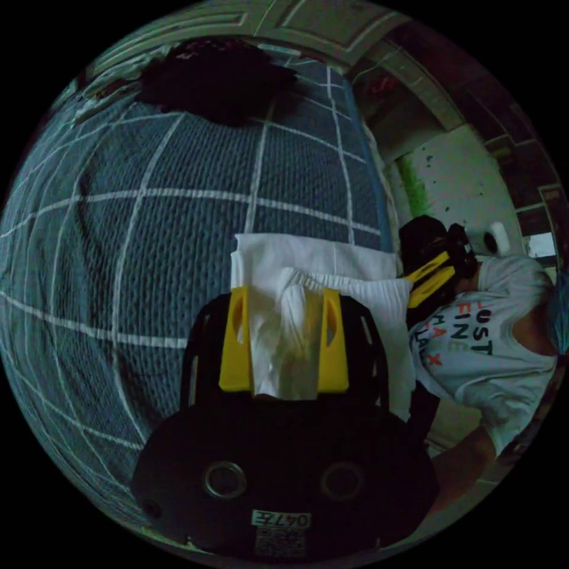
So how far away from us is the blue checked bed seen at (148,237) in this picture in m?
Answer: 0.178
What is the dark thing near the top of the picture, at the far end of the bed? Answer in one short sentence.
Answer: It looks like a crumpled heap of dark cloth.
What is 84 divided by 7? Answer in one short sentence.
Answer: 84 divided by 7 is 12.
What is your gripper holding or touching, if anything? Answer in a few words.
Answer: A piece of white clothing
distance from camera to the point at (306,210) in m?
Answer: 0.262
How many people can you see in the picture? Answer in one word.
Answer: One
